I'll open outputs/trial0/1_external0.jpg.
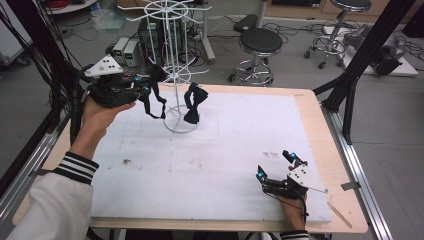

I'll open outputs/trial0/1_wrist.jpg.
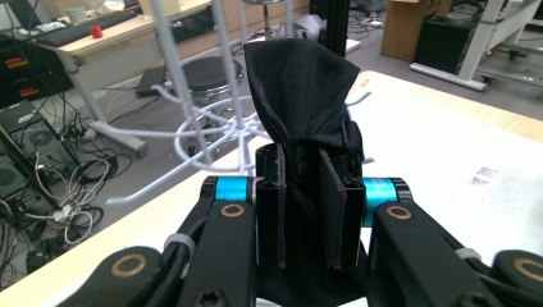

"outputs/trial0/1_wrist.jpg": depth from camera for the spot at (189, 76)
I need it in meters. around 1.22 metres
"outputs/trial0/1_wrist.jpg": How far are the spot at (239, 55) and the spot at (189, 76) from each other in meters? around 1.39 metres
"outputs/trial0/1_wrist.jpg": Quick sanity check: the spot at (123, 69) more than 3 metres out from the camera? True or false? false
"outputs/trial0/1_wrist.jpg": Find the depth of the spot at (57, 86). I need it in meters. around 2.21 metres
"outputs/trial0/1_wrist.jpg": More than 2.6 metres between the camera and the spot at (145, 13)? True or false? false
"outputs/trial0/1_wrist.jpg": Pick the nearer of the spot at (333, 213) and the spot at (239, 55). the spot at (333, 213)
